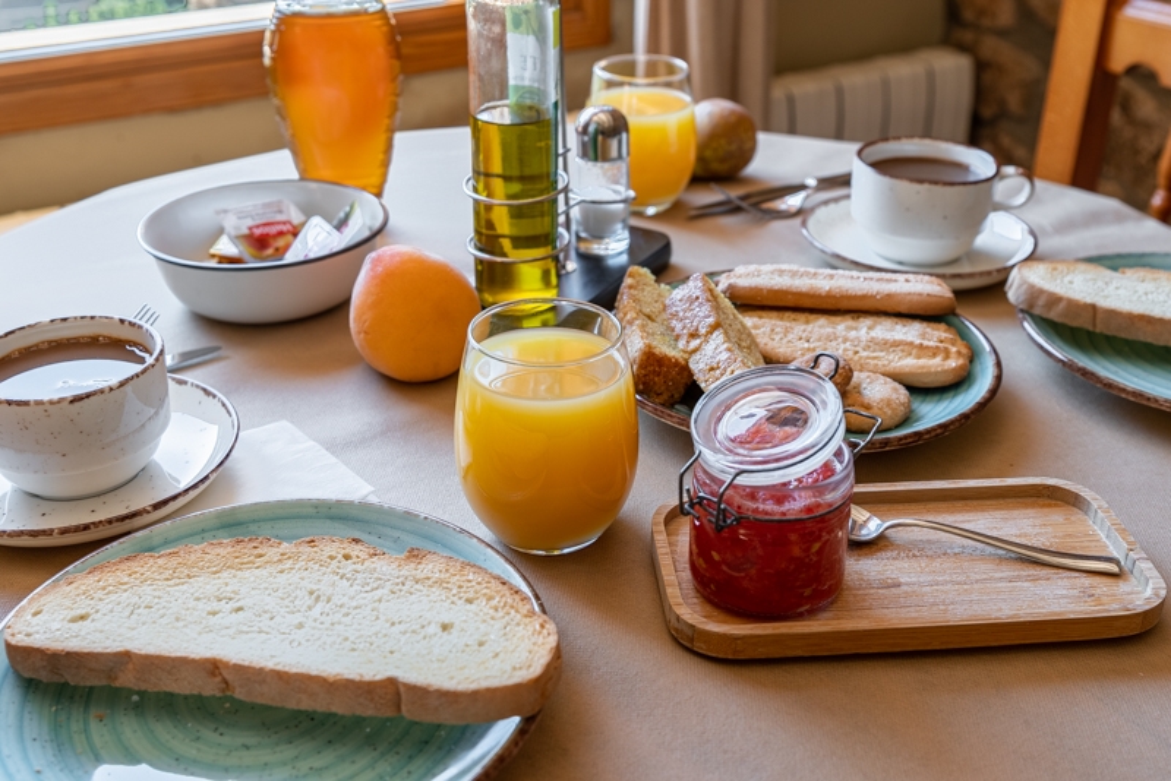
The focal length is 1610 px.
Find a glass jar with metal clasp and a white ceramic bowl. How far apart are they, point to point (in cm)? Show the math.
Glass jar with metal clasp: pixel (770, 492), depth ≈ 67.7 cm
White ceramic bowl: pixel (258, 281), depth ≈ 92.7 cm
Gap in the image plane ≈ 28.6 cm
Depth gap = 92.7 - 67.7 = 25.0 cm
Straight-line distance = sqrt(gap in the image plane^2 + depth gap^2) = sqrt(28.6^2 + 25.0^2) = 38.0 cm
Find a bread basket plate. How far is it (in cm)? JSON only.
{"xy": [924, 401], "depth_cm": 85.5}
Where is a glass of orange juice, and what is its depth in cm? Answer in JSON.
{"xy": [546, 421], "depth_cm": 71.0}
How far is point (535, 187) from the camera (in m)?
0.907
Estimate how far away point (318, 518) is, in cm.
74.3
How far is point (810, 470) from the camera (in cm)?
67.3
